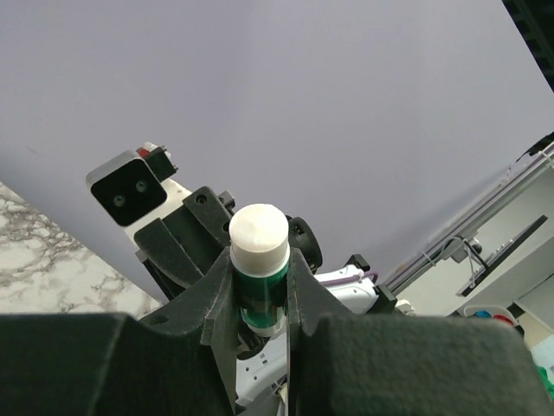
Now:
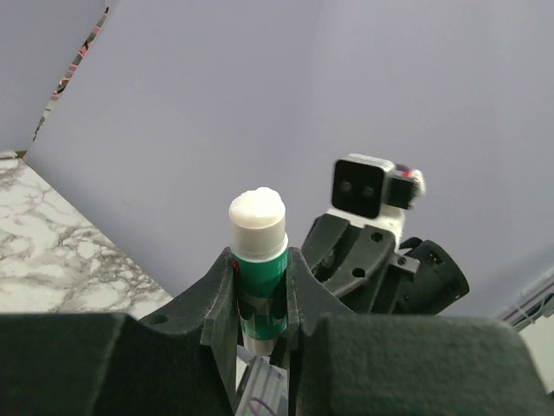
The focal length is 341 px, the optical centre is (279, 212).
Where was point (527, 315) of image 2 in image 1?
[430, 259]
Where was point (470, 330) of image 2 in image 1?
on the gripper
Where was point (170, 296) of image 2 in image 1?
[95, 255]
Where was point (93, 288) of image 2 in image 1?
[1, 247]
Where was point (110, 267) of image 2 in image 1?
[20, 224]
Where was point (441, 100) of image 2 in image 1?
[373, 61]
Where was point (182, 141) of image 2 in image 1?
[103, 84]
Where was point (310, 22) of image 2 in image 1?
out of view
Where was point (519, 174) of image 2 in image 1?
[433, 136]
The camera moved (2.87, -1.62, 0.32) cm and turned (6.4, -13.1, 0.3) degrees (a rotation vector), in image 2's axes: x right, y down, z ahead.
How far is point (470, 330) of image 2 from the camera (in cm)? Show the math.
Same point in image 1: it moves with the camera, so can't triangulate
Depth ≈ 3.2 cm
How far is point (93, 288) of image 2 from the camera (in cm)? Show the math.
Same point in image 1: (1, 247)
Lens distortion: small
Corrected for the turn = (1, 247) rotated by (-6.4, 13.1, -0.3) degrees = (109, 280)
Parallax in x = 109 - 93 = 16 px
Pixels from centre = 109 - 279 = -170 px
Depth = (focal length × move right - pixels from centre × move ahead) / parallax = (341 × 2.87 - (-170) × 0.32) / 16 = (978.67 - (-54.4)) / 16 = 1033.07 / 16 = 64.6 cm
